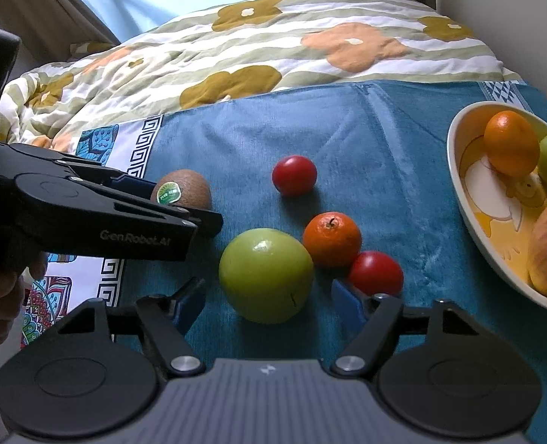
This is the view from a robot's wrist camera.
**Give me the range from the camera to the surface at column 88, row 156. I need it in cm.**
28.8 centimetres

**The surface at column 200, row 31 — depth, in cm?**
83.3 centimetres

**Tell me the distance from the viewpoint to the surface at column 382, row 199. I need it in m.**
0.201 metres

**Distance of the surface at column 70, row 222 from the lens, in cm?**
8.3 centimetres

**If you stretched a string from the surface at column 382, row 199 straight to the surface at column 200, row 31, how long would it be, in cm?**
99.3 centimetres

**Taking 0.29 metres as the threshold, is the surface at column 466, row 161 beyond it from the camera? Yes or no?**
no

